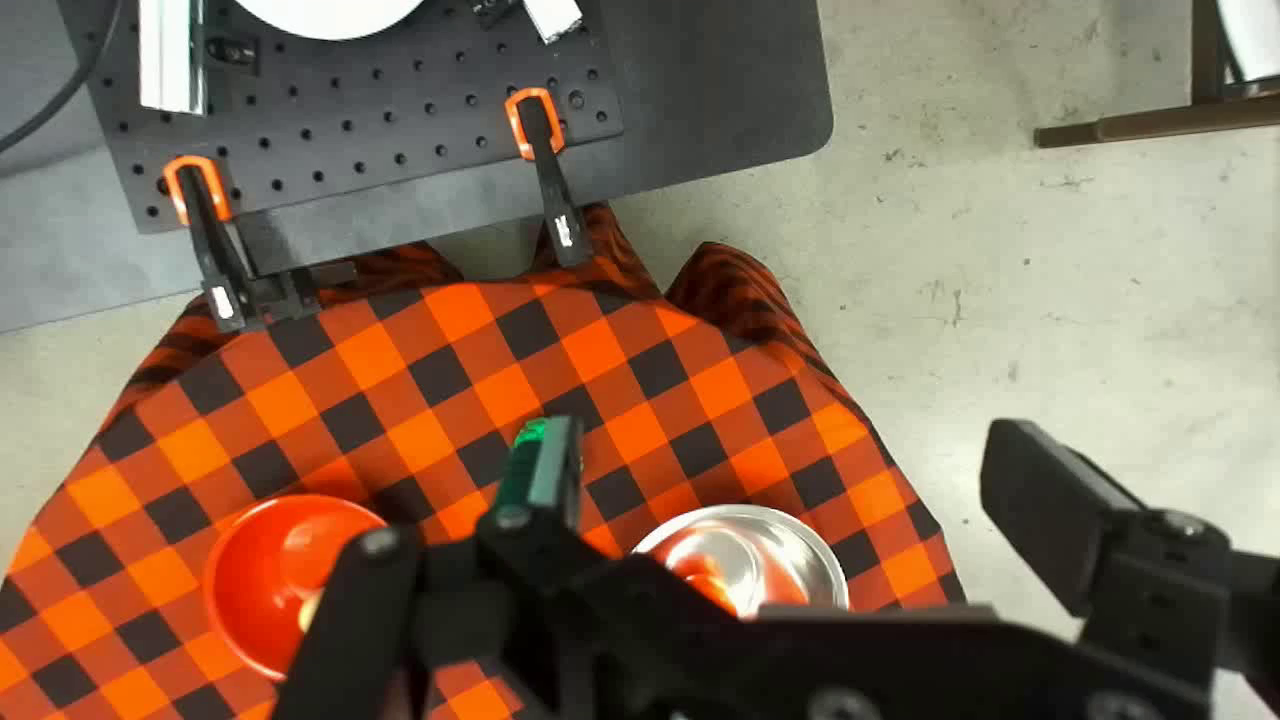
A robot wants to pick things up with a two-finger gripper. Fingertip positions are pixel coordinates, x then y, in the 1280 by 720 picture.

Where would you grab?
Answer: [[520, 187], [577, 164]]

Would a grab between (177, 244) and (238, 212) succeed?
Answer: Yes

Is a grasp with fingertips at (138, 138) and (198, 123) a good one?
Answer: No

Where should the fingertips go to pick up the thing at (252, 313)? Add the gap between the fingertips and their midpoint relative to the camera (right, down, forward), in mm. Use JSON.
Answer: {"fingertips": [[188, 253], [246, 239]], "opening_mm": 35, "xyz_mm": [-260, -71, 450]}

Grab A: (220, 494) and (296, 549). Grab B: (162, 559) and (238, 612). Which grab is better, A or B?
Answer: A

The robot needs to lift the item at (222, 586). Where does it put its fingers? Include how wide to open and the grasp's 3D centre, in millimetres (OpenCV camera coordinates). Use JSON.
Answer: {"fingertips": [[223, 518], [279, 547]], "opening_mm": 48, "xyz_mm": [-316, 138, 594]}

